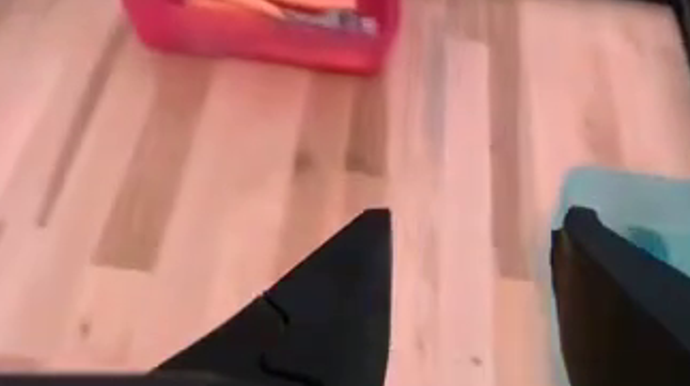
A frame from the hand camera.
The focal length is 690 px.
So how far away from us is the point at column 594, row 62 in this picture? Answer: 716 millimeters
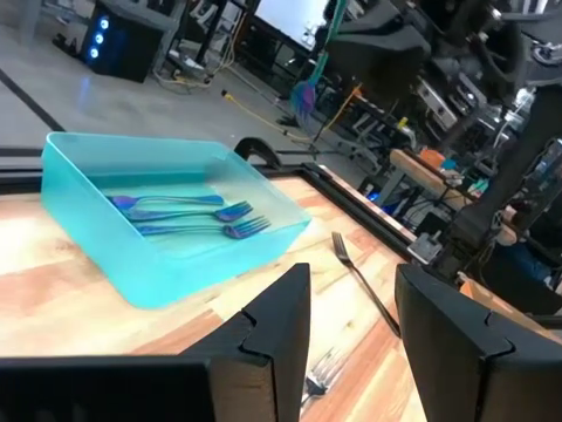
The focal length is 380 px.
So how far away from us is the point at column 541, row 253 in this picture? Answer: 1783 millimeters
